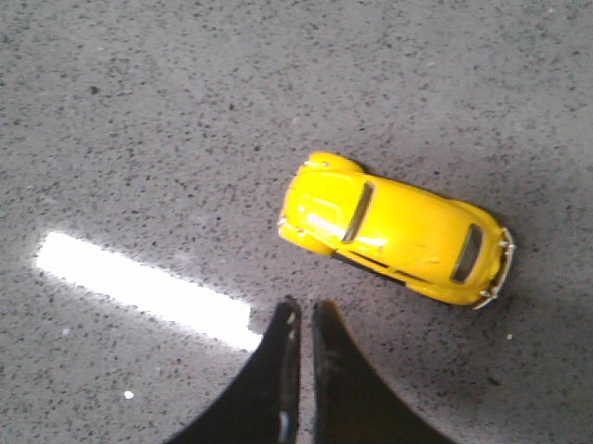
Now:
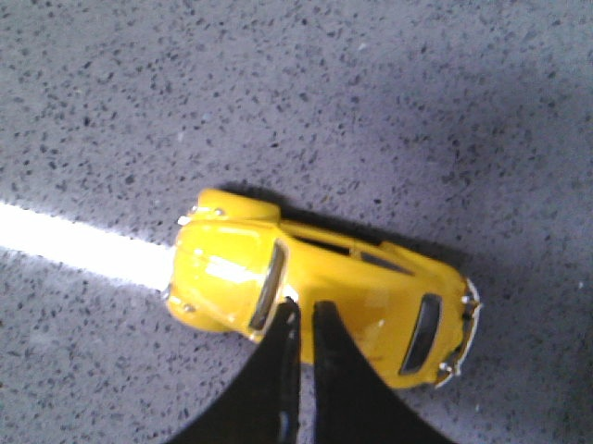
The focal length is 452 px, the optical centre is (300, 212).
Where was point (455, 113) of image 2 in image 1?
[498, 112]
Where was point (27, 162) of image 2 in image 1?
[187, 132]
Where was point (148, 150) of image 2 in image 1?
[272, 128]
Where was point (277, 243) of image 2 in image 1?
[366, 183]
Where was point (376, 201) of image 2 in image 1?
[435, 172]
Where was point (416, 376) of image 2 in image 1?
[462, 286]
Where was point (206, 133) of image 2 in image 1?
[313, 119]
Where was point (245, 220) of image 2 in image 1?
[342, 170]
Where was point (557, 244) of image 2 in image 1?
[576, 212]
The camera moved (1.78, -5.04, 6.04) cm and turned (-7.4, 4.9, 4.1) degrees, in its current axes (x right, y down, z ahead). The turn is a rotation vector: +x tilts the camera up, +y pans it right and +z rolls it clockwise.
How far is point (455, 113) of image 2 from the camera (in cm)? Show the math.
In image 1: (498, 112)
Lens distortion: small
Without the rotation = (498, 112) rotated by (7.4, -4.9, -4.1) degrees = (451, 40)
Shift in y = 40 - 113 = -73 px
Pixels from centre = 40 - 212 = -172 px
Depth = (focal length * move down - pixels from centre * move ahead) / shift = (452 * (-5.04) - (-172) * 6.04) / (-73) = (-2278.08 - (-1038.88)) / (-73) = -1239.2 / (-73) = 17.0 cm
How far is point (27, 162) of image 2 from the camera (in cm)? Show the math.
In image 1: (187, 132)
Lens distortion: small
Without the rotation = (187, 132) rotated by (7.4, -4.9, -4.1) degrees = (133, 77)
Shift in x = 133 - 27 = 106 px
Pixels from centre = 133 - 300 = -167 px
Depth = (focal length * move right - pixels from centre * move ahead) / shift = (452 * 1.78 - (-167) * 6.04) / 106 = (804.56 - (-1008.68)) / 106 = 1813.24 / 106 = 17.1 cm
